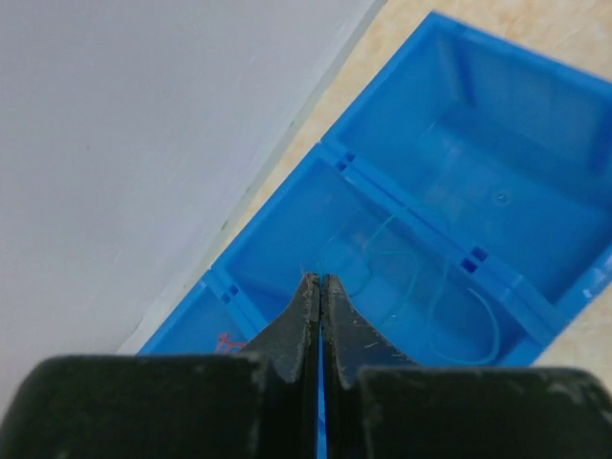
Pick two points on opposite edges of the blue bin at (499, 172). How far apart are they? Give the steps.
Physical size: about 23.8 cm
Opposite edges: (314, 148), (543, 348)
Size in pixels = sqrt((543 - 314)^2 + (348 - 148)^2) = 304 px
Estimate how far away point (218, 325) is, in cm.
40.9
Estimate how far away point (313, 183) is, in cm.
37.9
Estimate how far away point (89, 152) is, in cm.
39.3
